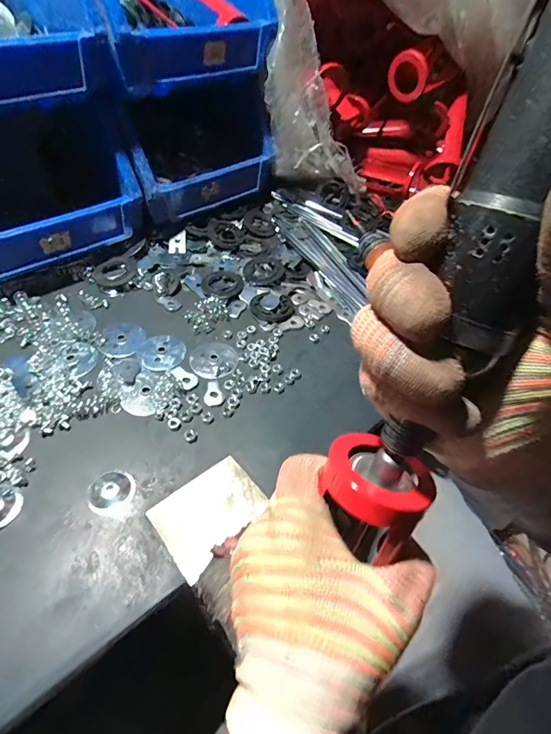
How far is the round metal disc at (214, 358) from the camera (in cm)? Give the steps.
Edges: (189, 360), (239, 360)
Actual size ~ 4.9 cm
Size in pixels = 239 - 189 = 50 px
Focal length ~ 400 px
Depth = focal length * actual size / size in pixels = 400 * 4.9 / 50 = 39.2 cm
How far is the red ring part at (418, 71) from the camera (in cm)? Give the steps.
Edges: (408, 48), (408, 103)
Actual size ~ 6.8 cm
Size in pixels = 103 - 48 = 55 px
Depth = focal length * actual size / size in pixels = 400 * 6.8 / 55 = 49.5 cm
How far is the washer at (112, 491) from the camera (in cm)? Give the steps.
Edges: (88, 493), (135, 493)
Actual size ~ 3.5 cm
Size in pixels = 135 - 88 = 47 px
Depth = focal length * actual size / size in pixels = 400 * 3.5 / 47 = 29.8 cm
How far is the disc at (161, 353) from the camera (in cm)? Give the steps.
Edges: (136, 353), (186, 353)
Actual size ~ 4.9 cm
Size in pixels = 186 - 136 = 50 px
Depth = focal length * actual size / size in pixels = 400 * 4.9 / 50 = 39.2 cm
